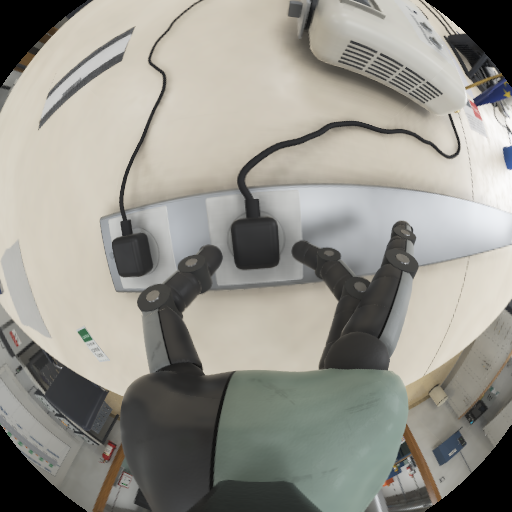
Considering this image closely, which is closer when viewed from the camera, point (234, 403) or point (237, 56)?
point (234, 403)

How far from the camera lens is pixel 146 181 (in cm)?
16.5

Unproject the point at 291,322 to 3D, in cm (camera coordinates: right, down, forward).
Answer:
(4.2, 7.8, 20.4)

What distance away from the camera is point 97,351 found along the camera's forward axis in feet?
0.79

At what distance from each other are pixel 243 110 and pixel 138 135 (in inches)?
4.83

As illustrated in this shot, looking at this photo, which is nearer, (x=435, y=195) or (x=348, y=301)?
(x=348, y=301)

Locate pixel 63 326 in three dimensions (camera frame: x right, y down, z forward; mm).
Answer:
(-443, 162, 234)

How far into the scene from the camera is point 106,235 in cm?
16.0

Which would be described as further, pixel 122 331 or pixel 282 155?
pixel 122 331

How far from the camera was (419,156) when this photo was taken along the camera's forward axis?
0.15m

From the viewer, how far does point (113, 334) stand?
0.729ft

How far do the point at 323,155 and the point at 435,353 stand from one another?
0.49 meters

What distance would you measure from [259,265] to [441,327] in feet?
1.33

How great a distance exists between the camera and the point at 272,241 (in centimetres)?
13.3

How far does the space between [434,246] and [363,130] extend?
16.7 cm

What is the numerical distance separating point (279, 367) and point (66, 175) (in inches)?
17.16

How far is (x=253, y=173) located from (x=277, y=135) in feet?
0.15

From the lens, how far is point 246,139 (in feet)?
0.51

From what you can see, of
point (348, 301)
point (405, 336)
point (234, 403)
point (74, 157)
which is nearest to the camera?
point (234, 403)

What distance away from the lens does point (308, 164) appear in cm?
16.0

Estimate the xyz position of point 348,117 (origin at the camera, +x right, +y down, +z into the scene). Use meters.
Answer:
(0.101, -0.151, 0.143)

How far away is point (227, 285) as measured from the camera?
171 mm

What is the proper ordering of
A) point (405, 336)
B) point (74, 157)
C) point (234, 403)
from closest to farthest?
point (234, 403) → point (74, 157) → point (405, 336)
